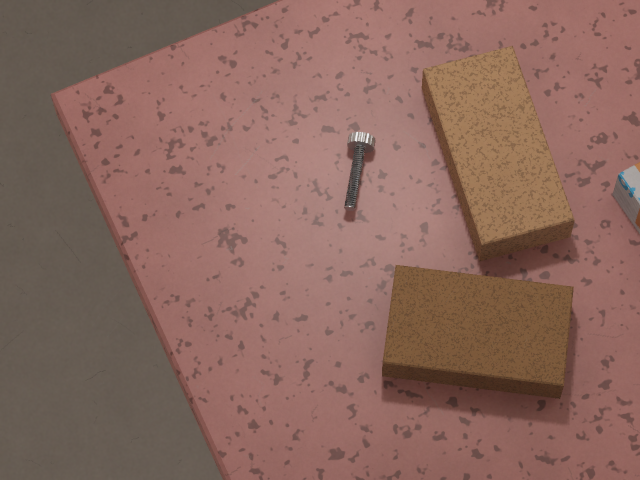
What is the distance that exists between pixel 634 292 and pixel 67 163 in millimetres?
970

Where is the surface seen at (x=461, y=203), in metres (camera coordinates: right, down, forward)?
(0.073, -0.019, 1.077)

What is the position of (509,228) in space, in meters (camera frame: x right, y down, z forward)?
(0.095, -0.006, 1.050)

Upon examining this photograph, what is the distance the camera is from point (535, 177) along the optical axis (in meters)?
1.061

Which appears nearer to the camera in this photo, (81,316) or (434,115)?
(434,115)

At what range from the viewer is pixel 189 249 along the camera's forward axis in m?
1.075

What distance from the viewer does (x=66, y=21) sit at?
199.9 cm

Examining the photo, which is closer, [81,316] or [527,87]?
[527,87]

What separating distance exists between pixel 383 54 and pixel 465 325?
0.168 meters

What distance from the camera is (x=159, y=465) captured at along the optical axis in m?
1.831

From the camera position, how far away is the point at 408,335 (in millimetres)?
1032

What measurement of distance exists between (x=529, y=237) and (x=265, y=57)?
6.94 inches

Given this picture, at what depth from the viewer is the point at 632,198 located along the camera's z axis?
1.056 meters

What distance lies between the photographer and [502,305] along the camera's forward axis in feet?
3.403

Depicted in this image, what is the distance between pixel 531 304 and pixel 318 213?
12.4cm

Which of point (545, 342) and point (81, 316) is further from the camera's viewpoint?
point (81, 316)

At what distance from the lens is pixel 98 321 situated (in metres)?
1.883

